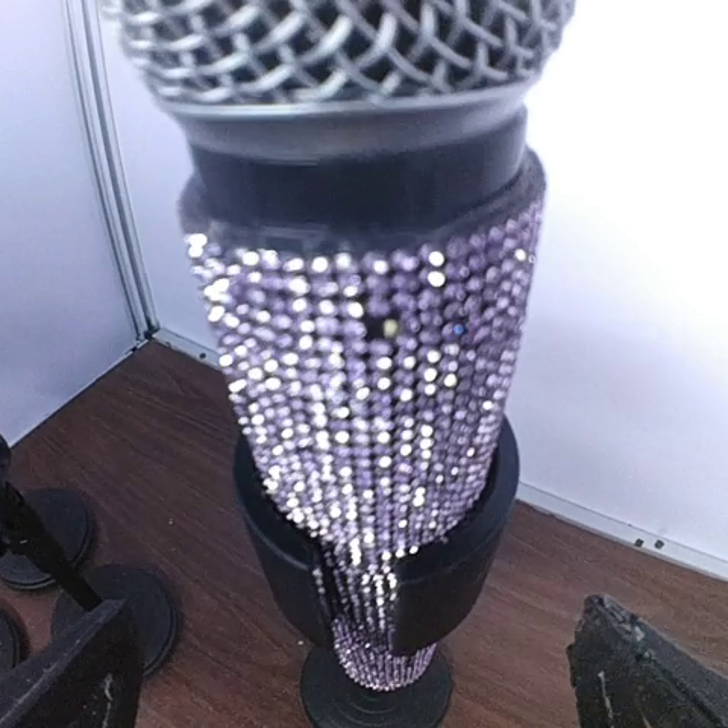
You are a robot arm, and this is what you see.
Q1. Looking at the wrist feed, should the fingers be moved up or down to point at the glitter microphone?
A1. up

